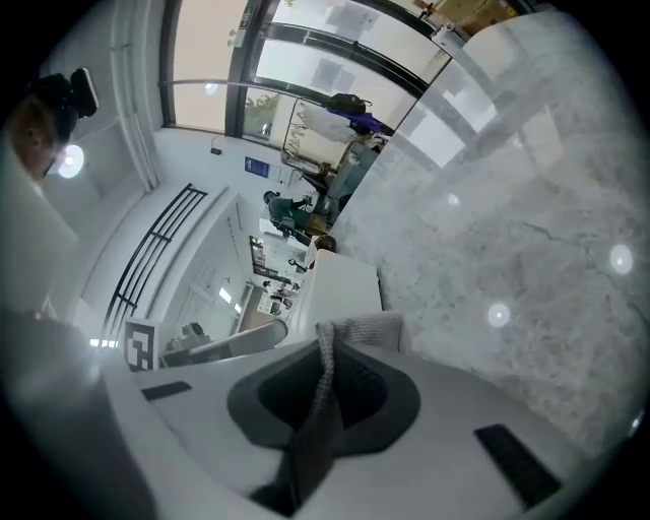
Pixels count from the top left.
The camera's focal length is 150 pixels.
[INFO] farther from camera (the surface at column 262, row 221 vs the surface at column 411, row 175): surface at column 262, row 221
[INFO] camera depth of the surface at column 254, row 153 (cm): 208
[INFO] the surface at column 204, row 191 depth (from camera) (cm): 278
[INFO] the surface at column 462, row 198 range from camera (cm): 11
[INFO] closer: the surface at column 444, row 245 or the surface at column 323, row 177: surface at column 444, row 245
[INFO] the surface at column 462, row 198 / the surface at column 411, row 175 distance (cm): 11
